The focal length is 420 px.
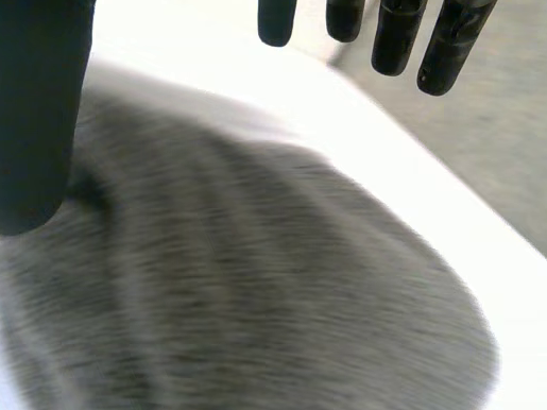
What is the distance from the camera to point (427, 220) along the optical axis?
0.475 meters

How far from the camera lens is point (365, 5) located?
0.864m

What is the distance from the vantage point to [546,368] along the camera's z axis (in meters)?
0.353

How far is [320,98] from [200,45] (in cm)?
20.6

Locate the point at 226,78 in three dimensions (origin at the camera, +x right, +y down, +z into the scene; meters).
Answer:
(-0.055, -0.150, 0.489)

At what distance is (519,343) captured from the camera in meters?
0.360

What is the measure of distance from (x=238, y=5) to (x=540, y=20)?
0.486 m

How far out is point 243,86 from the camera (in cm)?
49.7

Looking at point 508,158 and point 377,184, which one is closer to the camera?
point 377,184

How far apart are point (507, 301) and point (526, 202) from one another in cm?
29.5

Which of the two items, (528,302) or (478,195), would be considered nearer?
(528,302)

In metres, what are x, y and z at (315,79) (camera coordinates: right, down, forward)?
(0.075, -0.223, 0.735)

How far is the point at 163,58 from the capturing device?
43.4 cm

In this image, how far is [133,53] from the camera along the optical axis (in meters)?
0.413

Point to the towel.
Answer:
[245, 308]

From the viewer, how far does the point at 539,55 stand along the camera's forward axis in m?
0.637

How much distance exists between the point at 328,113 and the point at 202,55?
7.90 inches

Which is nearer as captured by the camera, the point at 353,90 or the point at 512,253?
the point at 512,253
